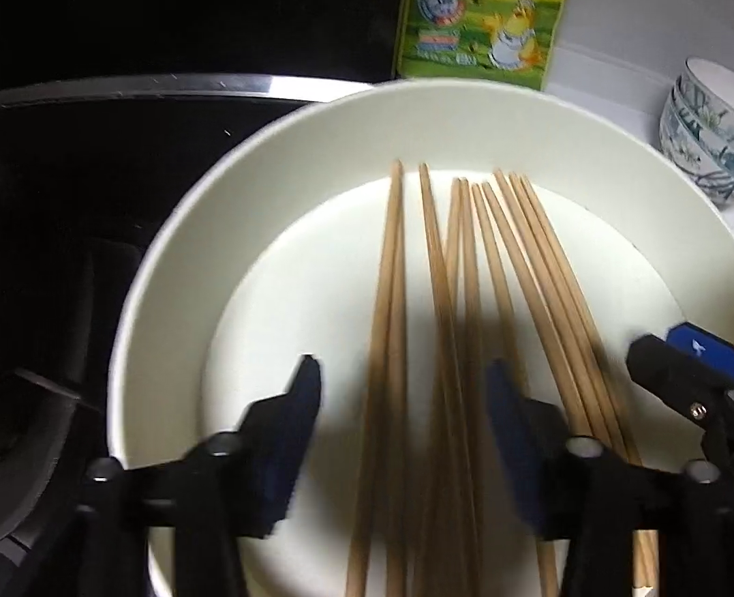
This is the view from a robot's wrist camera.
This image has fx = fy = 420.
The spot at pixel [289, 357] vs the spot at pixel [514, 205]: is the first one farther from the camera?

no

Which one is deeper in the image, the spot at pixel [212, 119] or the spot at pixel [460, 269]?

The spot at pixel [212, 119] is the more distant one.

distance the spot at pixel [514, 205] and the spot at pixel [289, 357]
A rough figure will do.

approx 14 cm

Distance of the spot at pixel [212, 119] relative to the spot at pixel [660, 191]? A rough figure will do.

Around 30 cm, point to point.

